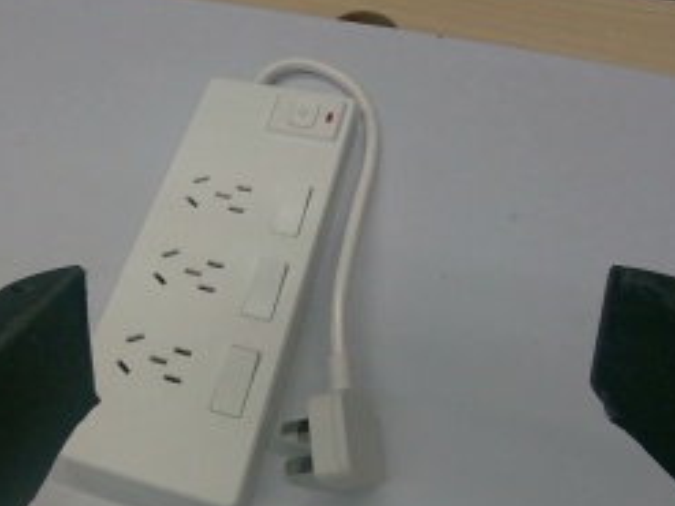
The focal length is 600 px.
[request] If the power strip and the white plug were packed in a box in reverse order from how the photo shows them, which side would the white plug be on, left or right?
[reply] left
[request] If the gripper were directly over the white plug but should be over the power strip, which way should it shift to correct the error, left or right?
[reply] left
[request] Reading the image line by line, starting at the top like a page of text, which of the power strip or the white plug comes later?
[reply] the white plug
